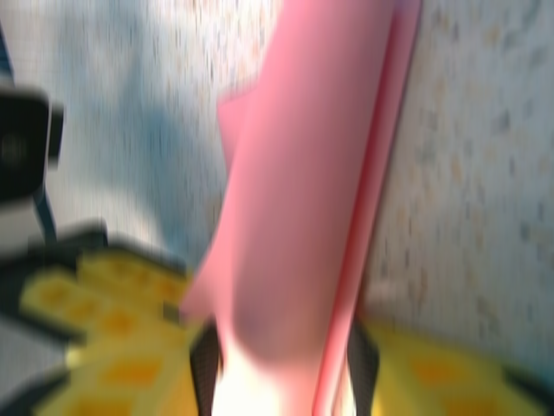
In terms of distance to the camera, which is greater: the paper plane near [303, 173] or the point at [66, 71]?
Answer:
point at [66, 71]
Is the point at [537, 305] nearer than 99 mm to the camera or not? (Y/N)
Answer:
Y
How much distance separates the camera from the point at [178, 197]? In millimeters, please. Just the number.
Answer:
167
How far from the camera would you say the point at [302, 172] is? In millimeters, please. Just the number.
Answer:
81
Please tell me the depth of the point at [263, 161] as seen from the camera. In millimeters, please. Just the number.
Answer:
86
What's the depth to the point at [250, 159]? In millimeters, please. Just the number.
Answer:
89
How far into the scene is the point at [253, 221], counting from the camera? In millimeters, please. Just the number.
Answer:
88
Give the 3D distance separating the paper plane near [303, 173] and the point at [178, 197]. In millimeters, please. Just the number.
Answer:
102
